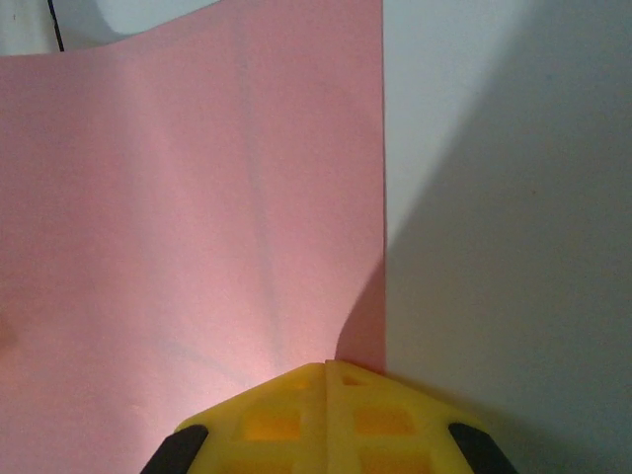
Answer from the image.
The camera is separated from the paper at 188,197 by 5 inches.
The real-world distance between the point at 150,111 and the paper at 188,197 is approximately 1 inch.
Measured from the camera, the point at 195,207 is 4 inches away.
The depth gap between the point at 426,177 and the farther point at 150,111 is 2 inches.
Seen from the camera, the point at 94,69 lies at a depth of 5 inches.
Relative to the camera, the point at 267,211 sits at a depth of 4 inches.
